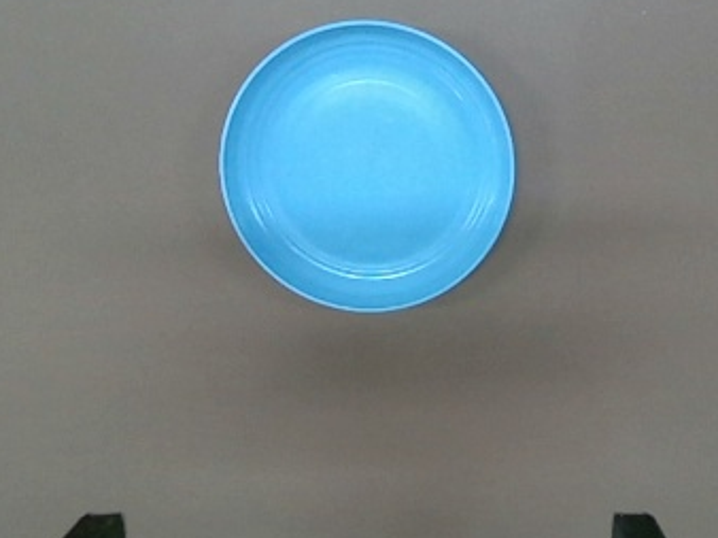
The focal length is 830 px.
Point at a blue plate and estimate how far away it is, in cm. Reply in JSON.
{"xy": [366, 162], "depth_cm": 56.2}
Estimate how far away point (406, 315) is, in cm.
59.4
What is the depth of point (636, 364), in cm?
60.2
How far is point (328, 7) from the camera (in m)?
0.548
